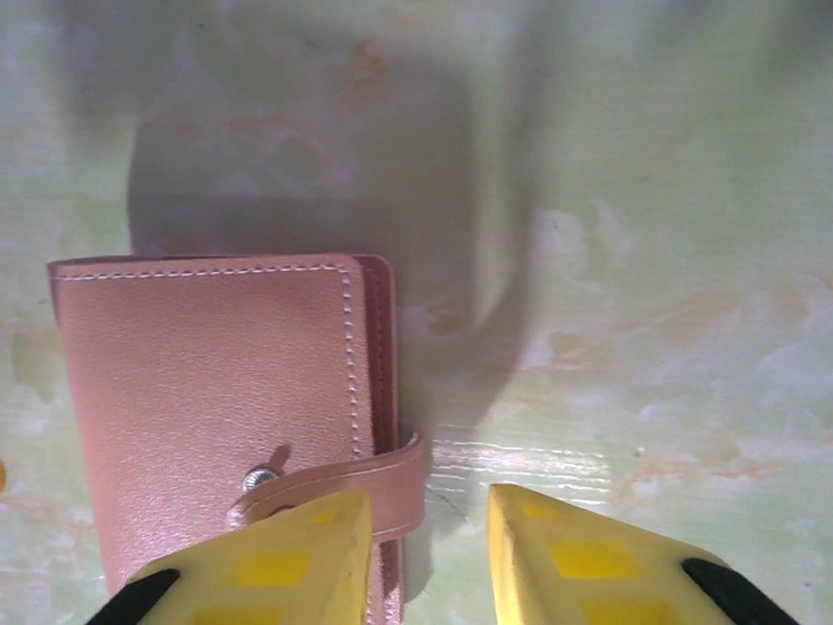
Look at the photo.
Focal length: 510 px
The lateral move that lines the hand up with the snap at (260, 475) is 1.5 inches to the left.
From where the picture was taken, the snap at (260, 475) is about 4.5 inches away.
